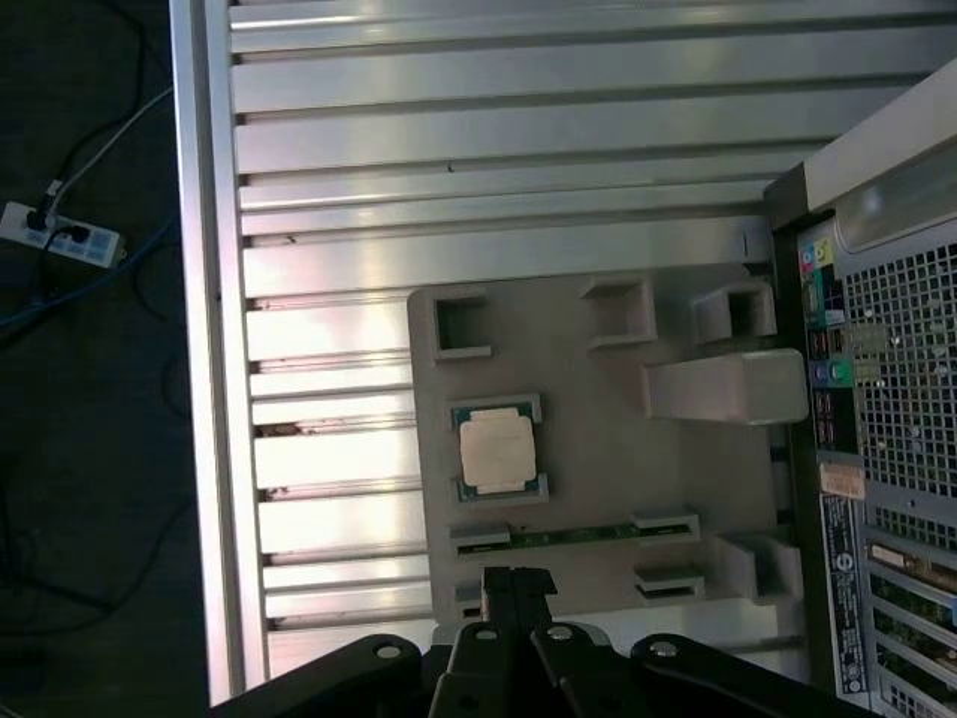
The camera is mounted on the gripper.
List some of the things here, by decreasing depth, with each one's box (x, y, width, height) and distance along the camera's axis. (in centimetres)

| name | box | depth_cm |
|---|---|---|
| white power strip | [0, 202, 126, 66] | 117.1 |
| gray plastic tray | [408, 265, 368, 356] | 36.6 |
| green RAM module | [458, 524, 233, 31] | 35.7 |

